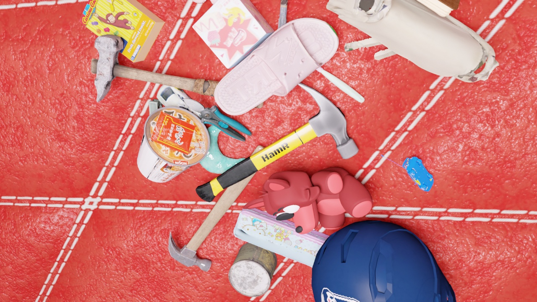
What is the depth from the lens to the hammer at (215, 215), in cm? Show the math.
Edges: (251, 174), (205, 271)
Actual size parallel to the image plane ≈ 22.4 cm
Size in the image = √((251 − 205)² + (271 − 174)²) = 107 px
Focal length ≈ 380 px
Distance from the camera = focal length × actual size ÷ size in the image = 380 × 22.4 ÷ 107 = 79.6 cm
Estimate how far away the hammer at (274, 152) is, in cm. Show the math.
Edges: (317, 91), (208, 201)
Actual size parallel to the image plane ≈ 29.7 cm
Size in the image = √((317 − 208)² + (201 − 91)²) = 155 px
Distance from the camera = focal length × actual size ÷ size in the image = 380 × 29.7 ÷ 155 = 72.8 cm
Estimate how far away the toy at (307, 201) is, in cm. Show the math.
Edges: (244, 207), (371, 197)
Actual size parallel to the image plane ≈ 23.2 cm
Size in the image = √((371 − 244)² + (207 − 197)²) = 127 px
Distance from the camera = focal length × actual size ÷ size in the image = 380 × 23.2 ÷ 127 = 69.4 cm
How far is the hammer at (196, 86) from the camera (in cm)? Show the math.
Edges: (95, 88), (217, 81)
Actual size parallel to the image plane ≈ 22.6 cm
Size in the image = √((217 − 95)² + (88 − 81)²) = 122 px
Distance from the camera = focal length × actual size ÷ size in the image = 380 × 22.6 ÷ 122 = 70.4 cm
